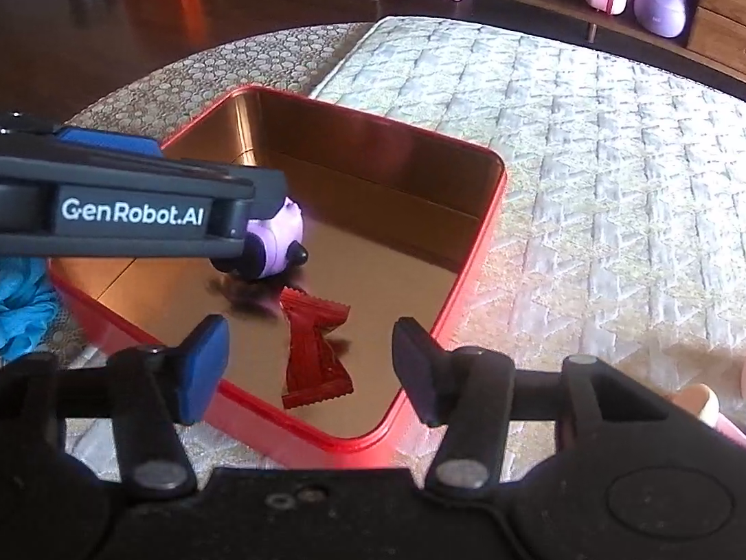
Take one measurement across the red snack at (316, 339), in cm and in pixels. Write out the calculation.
Real size ≈ 5.0 cm
Edges: (315, 297), (318, 401)
Size in the image = √((318 − 315)² + (401 − 297)²) = 104 px
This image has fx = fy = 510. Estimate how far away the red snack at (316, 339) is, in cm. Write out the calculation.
Depth = focal length × real size / size in the image = 510 × 5.0 / 104 = 24.5 cm
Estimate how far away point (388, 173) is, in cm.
32.2
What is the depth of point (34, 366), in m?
0.080
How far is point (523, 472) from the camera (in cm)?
19.7
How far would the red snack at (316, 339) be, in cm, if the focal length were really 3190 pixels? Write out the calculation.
Depth = focal length × real size / size in the image = 3190 × 5.0 / 104 = 153.4 cm
